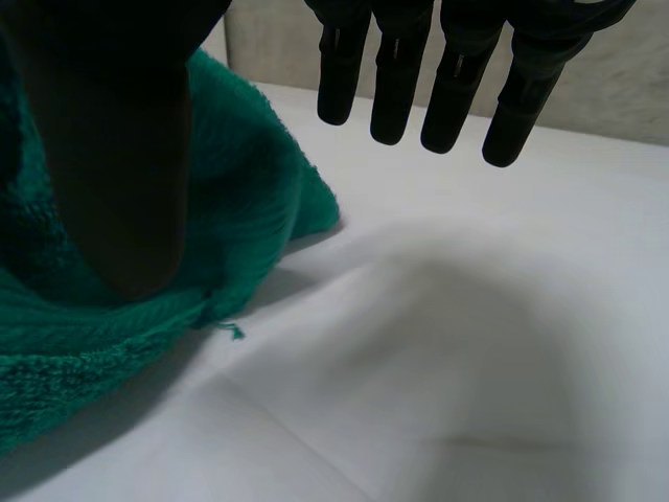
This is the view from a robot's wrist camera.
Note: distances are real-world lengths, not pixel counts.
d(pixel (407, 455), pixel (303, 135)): 373mm
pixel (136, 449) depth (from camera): 119mm
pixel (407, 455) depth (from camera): 118mm
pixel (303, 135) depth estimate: 441mm
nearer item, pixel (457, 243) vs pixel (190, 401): pixel (190, 401)
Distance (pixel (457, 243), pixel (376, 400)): 122mm
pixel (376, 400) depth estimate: 135mm
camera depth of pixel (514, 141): 135mm
